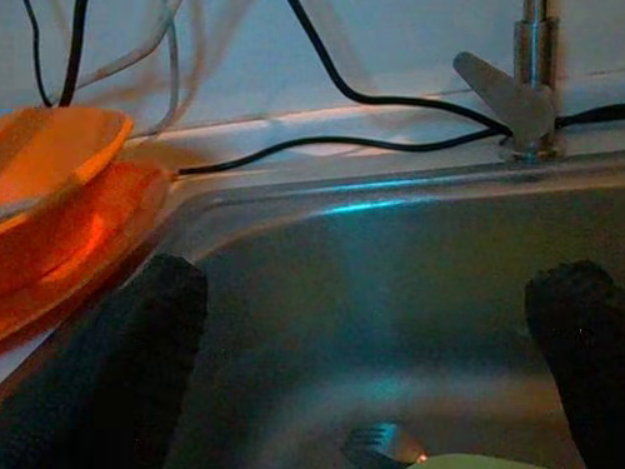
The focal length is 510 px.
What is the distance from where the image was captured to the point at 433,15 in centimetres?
35.4

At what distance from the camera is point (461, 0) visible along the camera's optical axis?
0.345m

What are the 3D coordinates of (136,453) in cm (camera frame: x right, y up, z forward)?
(-2.5, -3.1, 7.0)

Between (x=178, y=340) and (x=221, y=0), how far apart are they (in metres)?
0.357

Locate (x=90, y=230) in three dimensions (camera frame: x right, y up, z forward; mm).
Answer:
(-127, 2, 293)

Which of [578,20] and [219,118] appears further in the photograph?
[219,118]

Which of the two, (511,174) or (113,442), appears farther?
(511,174)

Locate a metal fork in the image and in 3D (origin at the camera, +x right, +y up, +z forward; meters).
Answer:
(384, 447), at (0.053, -0.158, 0.365)

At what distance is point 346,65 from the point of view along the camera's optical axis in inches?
15.20

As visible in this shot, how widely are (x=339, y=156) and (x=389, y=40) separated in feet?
0.327

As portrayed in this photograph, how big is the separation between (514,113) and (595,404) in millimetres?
276

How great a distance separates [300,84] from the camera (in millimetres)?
414

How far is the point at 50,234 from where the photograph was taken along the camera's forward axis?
26.1 centimetres

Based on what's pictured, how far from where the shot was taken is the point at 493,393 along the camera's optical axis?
366mm

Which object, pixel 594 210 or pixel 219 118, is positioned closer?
pixel 594 210

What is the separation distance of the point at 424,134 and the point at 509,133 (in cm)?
6.4

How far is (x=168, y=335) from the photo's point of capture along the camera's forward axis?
3.21 inches

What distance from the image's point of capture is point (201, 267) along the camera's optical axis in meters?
0.321
